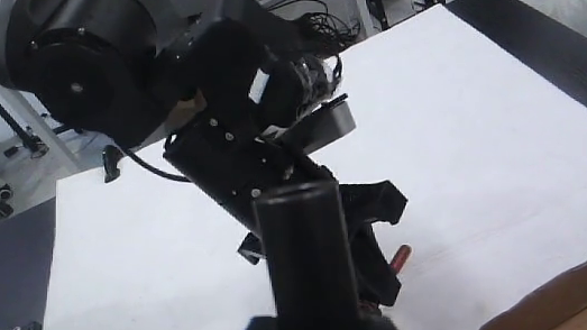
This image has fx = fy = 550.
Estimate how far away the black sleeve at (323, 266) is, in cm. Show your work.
Real size ~ 1.7 cm
Edges: (270, 277), (352, 261)
Apparent size = sqrt((352 - 270)**2 + (277 - 261)**2) = 84 px
Distance from the camera = focal length * real size / apparent size = 550 * 1.7 / 84 = 11.1 cm
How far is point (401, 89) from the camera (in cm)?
66.3
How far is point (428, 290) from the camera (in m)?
0.448
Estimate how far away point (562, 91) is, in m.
0.560
